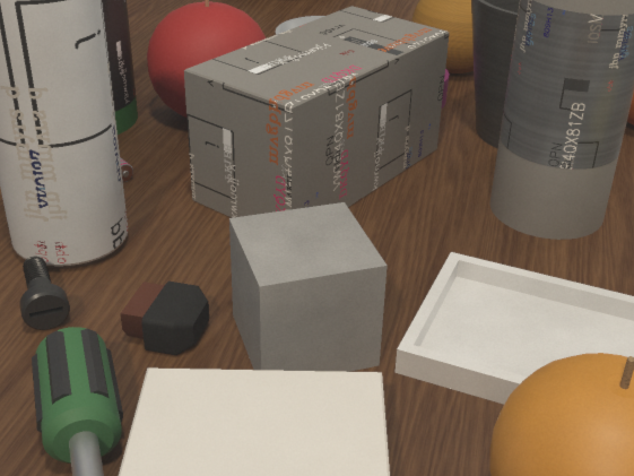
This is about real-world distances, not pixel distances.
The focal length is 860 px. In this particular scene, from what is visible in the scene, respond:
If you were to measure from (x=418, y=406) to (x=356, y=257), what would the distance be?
0.203 feet

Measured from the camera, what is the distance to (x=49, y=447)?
0.287 metres

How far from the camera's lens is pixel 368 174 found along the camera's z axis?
45.6 cm

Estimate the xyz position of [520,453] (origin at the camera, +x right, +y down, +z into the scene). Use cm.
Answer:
(5.9, 6.2, 24.5)

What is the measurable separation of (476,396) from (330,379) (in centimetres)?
6.9

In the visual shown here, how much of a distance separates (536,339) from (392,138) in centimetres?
15.2

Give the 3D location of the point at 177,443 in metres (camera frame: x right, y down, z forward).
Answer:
(-0.043, 0.064, 0.268)

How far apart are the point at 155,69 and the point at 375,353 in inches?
9.79

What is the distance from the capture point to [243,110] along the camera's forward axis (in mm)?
400

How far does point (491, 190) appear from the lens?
0.471 meters

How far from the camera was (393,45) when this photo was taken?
450 millimetres

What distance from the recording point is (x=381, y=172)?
1.528 ft

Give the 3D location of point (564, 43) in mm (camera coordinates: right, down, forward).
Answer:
(110, -86, 378)

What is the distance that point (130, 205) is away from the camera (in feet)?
1.472

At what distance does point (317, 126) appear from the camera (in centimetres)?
40.1

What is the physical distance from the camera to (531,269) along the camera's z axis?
0.406 meters
